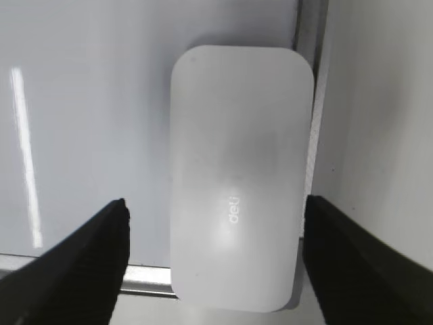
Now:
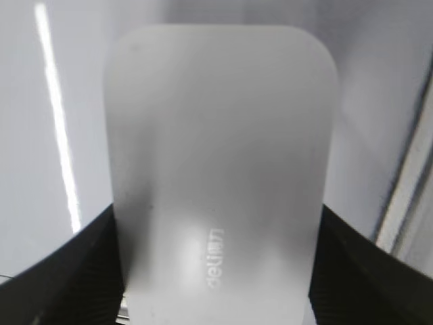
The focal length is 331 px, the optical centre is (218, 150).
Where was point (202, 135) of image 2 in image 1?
out of view
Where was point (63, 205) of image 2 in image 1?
out of view
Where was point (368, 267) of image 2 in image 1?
on the gripper
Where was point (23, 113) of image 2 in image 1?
out of view
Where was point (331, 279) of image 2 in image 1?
on the gripper
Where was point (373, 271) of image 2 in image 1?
on the gripper
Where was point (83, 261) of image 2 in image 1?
on the gripper
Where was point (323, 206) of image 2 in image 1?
on the gripper
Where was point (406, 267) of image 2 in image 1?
on the gripper
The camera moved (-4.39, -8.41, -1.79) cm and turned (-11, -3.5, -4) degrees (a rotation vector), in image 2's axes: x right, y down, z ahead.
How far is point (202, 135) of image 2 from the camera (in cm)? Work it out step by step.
Same point in image 1: out of view, so can't triangulate
Depth ≈ 9.2 cm
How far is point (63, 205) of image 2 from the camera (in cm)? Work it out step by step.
Same point in image 1: out of view, so can't triangulate
Depth ≈ 21.2 cm
